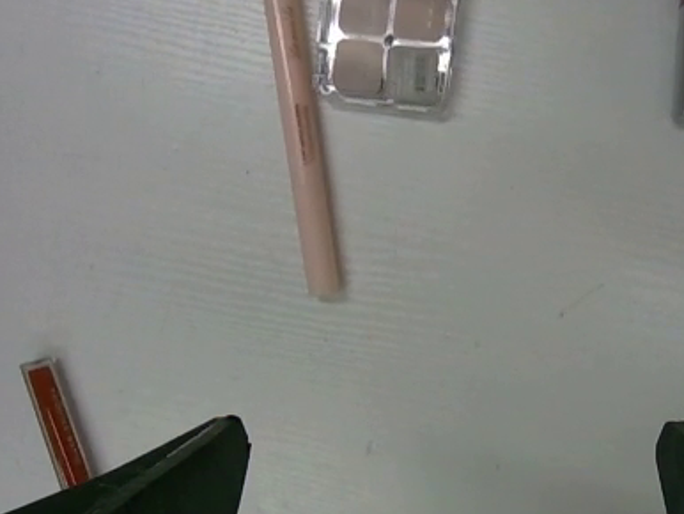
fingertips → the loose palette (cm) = 18
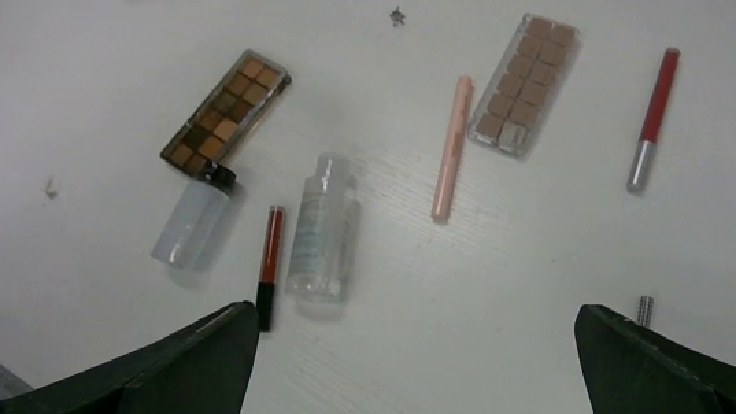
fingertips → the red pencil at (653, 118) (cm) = 36
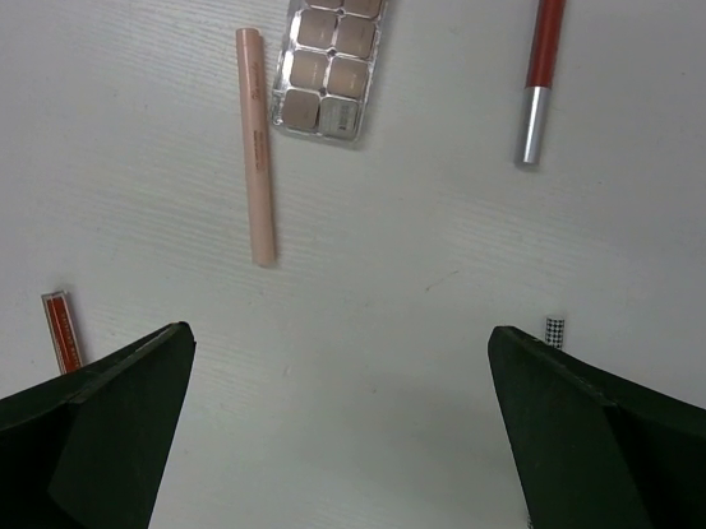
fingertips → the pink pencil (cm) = 16
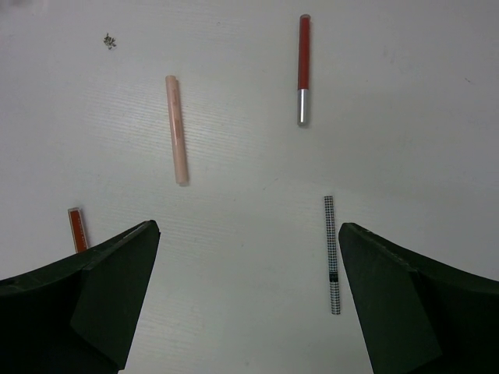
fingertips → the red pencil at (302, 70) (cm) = 26
